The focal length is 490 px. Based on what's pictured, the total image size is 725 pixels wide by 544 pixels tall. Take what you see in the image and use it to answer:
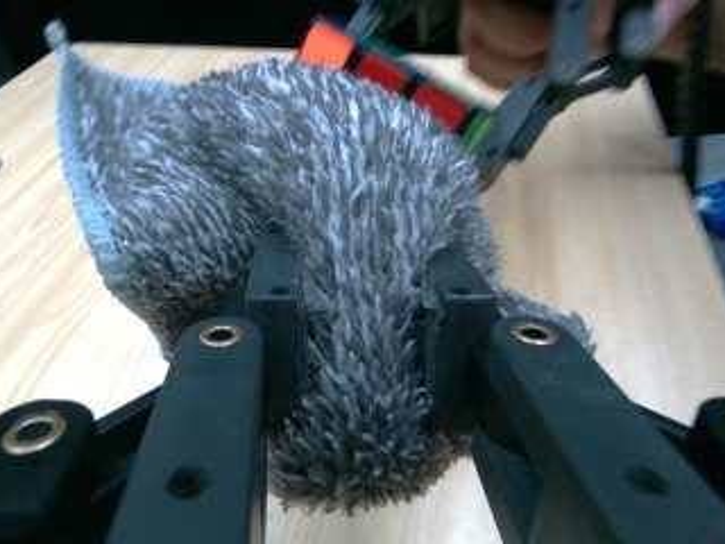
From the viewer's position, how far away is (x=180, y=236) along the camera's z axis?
0.324ft

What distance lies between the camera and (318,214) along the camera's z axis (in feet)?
0.31

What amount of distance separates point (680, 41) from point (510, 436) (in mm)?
280

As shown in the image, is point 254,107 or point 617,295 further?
point 617,295

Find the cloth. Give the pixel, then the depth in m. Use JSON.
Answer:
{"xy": [325, 227], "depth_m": 0.093}

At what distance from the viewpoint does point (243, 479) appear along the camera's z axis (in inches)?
1.99

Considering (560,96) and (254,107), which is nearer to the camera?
(254,107)

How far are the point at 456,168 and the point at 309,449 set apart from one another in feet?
0.20

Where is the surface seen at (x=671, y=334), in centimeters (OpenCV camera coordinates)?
(15.2, 3.1, 25.6)

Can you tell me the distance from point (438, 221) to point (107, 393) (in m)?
0.20

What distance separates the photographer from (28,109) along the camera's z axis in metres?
0.43

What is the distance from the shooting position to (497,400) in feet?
0.25

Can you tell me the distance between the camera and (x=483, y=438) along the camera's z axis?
0.08 meters

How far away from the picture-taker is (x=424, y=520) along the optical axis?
0.19 metres

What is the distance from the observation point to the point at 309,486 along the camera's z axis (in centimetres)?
8.7

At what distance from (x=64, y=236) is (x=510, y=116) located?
28.5 cm

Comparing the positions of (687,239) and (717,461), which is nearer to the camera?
(717,461)

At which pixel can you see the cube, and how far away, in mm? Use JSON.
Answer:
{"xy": [381, 69], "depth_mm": 178}

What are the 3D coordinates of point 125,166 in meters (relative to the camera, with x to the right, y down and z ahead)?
(-0.055, -0.025, 0.110)
